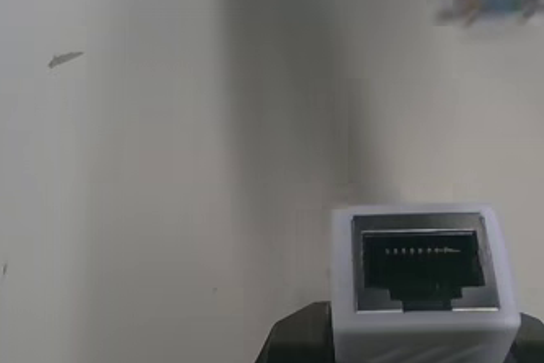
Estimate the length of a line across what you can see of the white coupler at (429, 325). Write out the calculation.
True size ≈ 2.1 cm
Edges: (334, 328), (520, 323)
Apparent size = √((520 − 334)² + (328 − 323)²) = 186 px
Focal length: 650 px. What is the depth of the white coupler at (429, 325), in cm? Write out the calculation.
Depth = focal length × true size / apparent size = 650 × 2.1 / 186 = 7.3 cm
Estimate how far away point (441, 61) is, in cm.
13.0
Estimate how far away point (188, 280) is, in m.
0.110
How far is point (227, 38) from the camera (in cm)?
13.6
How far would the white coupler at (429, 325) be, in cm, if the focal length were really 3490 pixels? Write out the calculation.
Depth = focal length × true size / apparent size = 3490 × 2.1 / 186 = 39.4 cm
